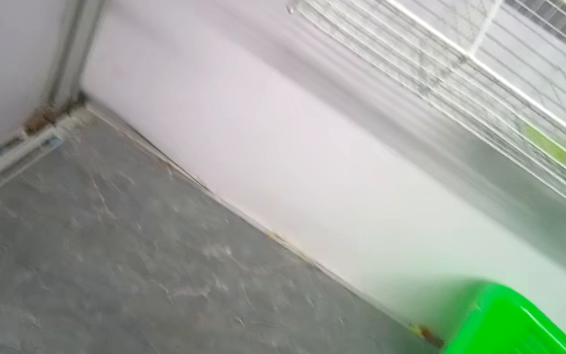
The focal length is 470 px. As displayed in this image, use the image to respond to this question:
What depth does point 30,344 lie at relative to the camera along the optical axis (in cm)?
34.8

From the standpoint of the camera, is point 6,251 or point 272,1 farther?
point 272,1

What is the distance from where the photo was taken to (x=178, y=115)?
0.538m

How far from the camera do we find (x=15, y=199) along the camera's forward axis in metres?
0.427

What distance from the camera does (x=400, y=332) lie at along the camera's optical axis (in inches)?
23.13

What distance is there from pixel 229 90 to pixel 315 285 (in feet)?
0.780

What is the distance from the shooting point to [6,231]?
0.401m

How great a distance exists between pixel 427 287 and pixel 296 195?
19.8cm

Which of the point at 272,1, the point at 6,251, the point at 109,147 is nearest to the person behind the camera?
the point at 6,251

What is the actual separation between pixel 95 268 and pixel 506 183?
436 millimetres

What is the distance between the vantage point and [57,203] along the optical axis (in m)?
0.448

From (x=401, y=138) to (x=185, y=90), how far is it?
0.247 m

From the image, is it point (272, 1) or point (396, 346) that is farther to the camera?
point (396, 346)

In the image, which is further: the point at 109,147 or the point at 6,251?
the point at 109,147

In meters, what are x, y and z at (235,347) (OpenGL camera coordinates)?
(-0.046, -0.149, -0.444)

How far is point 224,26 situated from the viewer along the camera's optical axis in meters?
0.490

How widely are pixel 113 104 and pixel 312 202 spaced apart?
0.263 metres

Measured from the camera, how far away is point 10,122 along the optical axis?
461 mm

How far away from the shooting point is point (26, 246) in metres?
0.402

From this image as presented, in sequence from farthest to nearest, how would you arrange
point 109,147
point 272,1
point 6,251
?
point 109,147 → point 272,1 → point 6,251

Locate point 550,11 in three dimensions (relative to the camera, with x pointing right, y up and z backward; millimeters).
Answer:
(262, 154, -463)

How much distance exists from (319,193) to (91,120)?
28.7 cm

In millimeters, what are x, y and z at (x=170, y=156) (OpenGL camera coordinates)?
(-140, 24, -565)
